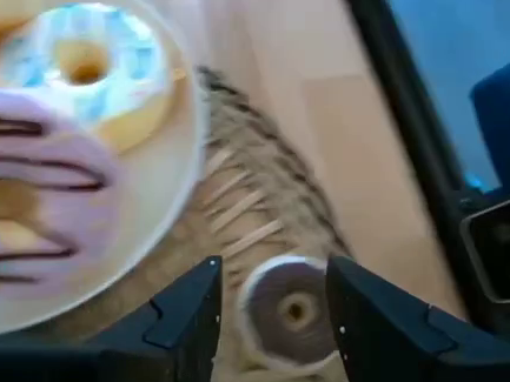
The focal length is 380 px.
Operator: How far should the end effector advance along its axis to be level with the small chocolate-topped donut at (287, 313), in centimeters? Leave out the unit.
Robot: 3.9
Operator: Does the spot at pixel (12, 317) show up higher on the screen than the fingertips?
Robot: no
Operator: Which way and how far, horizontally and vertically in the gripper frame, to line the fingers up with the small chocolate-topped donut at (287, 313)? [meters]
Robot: right: 0.013 and down: 0.041
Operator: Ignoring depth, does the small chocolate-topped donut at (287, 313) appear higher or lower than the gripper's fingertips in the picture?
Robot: lower
